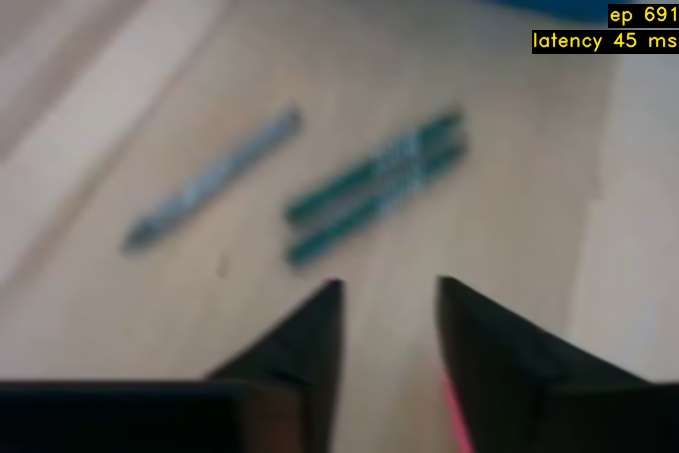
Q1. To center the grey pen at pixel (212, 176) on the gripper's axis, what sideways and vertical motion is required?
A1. 66mm to the left / 14mm up

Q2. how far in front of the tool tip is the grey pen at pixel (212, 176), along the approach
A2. about 69mm

